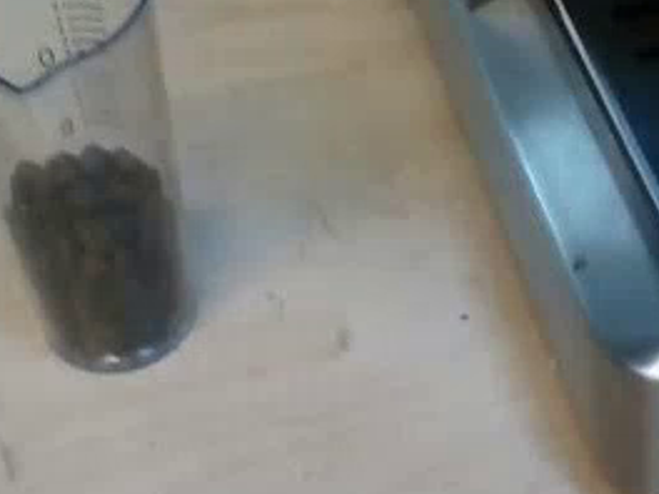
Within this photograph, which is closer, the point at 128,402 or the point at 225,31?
the point at 128,402

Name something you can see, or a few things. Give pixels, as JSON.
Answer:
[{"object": "measuring glass", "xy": [78, 145]}]

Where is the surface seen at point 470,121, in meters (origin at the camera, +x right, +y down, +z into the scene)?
(0.038, -0.034, 0.406)

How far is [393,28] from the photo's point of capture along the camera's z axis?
468mm

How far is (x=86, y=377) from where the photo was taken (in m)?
0.390

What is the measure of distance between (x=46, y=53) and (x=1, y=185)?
0.126 feet

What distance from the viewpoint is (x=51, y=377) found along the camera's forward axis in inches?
15.40

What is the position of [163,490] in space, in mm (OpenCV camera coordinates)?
(-40, 59, 367)

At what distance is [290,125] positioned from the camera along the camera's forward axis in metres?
0.444

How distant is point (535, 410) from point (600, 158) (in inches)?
2.57

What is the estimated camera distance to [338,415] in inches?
14.87

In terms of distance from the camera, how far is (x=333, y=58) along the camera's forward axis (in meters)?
0.461

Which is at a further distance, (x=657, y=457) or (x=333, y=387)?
(x=333, y=387)

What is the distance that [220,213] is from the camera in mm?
424

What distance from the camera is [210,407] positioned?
1.251ft

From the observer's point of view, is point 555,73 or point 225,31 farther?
point 225,31

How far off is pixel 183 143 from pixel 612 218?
0.485 feet
